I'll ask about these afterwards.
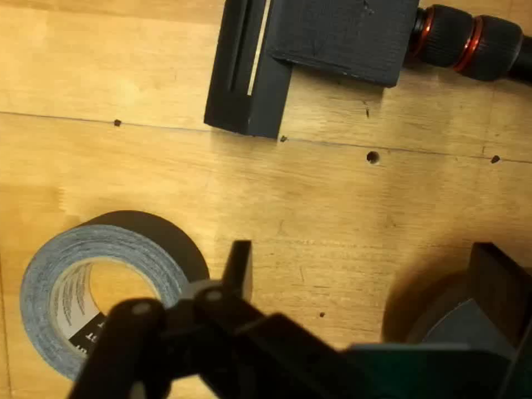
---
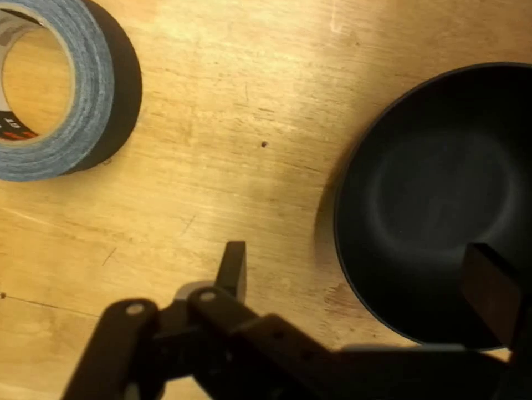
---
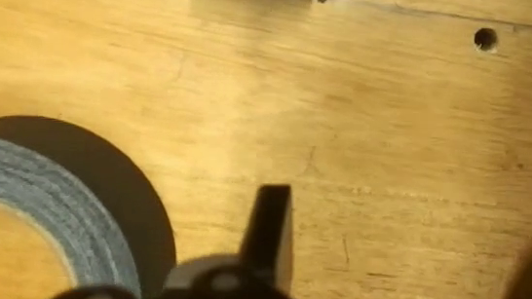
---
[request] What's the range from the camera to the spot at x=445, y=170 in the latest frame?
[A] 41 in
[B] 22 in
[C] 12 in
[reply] C
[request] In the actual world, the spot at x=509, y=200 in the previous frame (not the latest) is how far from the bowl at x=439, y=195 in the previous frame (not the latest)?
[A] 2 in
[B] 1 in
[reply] A
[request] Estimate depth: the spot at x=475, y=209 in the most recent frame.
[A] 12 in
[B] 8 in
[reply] A
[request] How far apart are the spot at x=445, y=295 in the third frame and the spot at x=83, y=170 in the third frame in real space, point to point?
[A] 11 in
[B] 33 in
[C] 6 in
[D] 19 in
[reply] C
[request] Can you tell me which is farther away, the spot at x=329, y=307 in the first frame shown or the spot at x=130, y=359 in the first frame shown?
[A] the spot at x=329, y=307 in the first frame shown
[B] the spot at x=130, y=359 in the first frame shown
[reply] A
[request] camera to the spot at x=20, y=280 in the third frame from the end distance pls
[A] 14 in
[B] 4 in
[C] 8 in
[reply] A
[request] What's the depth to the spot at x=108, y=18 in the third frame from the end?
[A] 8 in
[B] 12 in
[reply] B
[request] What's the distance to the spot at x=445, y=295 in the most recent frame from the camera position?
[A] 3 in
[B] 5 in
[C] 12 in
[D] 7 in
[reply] C
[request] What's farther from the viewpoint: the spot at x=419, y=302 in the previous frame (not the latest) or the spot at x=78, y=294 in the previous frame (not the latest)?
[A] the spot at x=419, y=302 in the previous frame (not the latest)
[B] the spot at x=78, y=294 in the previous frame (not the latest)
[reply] B
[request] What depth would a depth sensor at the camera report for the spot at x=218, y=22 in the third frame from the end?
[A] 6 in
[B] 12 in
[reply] B
